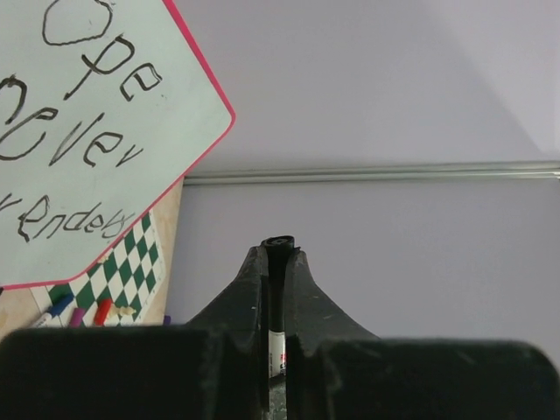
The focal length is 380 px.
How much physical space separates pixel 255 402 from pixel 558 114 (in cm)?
93.1

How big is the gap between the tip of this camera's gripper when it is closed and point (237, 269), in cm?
75.7

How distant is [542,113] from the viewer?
0.765 metres

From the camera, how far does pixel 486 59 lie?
25.46 inches

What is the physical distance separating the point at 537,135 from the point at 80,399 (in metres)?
1.002

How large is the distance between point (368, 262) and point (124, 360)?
0.874m

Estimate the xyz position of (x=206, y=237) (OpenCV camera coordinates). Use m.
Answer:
(-0.180, 0.068, 0.931)

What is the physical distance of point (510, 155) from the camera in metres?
0.896

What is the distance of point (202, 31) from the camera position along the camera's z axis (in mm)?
599

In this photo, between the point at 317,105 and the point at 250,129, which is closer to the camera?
the point at 317,105

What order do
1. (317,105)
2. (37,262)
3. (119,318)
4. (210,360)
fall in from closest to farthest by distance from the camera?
(210,360)
(37,262)
(119,318)
(317,105)

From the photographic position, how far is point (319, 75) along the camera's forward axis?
0.684 meters

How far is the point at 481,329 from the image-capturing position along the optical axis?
0.791 m

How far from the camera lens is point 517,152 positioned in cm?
88.6

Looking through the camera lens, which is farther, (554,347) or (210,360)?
(554,347)

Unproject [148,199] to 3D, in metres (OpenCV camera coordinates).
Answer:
(-0.152, -0.013, 0.435)

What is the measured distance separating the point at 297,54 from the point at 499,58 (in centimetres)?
34.5

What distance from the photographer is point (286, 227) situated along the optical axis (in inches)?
36.47

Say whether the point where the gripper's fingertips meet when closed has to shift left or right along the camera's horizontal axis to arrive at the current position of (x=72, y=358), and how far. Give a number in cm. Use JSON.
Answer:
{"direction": "left", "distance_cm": 1.7}

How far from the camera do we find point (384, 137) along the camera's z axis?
2.764 feet

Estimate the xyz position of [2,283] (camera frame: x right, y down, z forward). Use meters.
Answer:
(-0.250, 0.066, 0.334)

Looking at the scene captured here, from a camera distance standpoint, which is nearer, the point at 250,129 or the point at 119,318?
the point at 119,318

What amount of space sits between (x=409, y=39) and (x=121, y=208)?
51.6 centimetres

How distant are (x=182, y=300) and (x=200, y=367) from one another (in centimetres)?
88.6

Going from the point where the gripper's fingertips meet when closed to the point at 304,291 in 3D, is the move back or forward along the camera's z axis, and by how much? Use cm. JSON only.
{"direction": "back", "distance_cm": 4.8}

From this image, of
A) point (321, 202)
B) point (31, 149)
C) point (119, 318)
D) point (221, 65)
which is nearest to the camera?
point (31, 149)

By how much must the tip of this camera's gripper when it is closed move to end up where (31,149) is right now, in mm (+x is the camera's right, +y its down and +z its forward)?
(-164, -60, 99)
